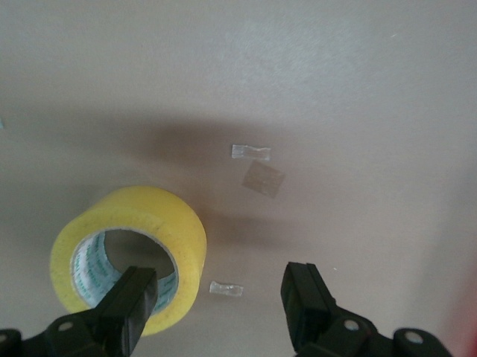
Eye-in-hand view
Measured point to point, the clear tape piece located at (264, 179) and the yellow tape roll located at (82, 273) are 6 in apart.
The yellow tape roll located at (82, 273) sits 9 in from the camera.
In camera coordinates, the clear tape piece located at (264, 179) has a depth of 9 in.
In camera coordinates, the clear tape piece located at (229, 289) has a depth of 11 in.
